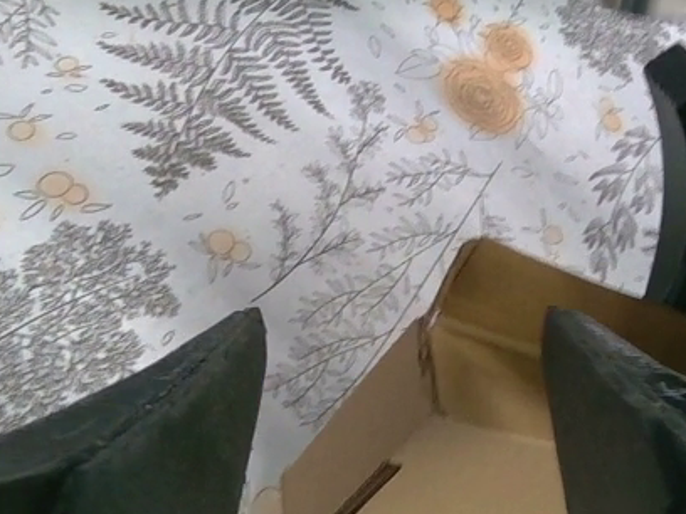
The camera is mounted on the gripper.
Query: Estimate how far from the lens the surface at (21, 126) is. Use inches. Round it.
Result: 10in
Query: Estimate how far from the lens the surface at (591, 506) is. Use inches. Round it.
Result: 4in
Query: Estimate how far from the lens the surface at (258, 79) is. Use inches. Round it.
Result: 12in
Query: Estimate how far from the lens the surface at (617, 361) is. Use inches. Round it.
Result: 4in
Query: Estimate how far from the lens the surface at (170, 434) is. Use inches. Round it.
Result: 4in
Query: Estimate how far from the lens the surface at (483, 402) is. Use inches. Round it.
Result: 6in
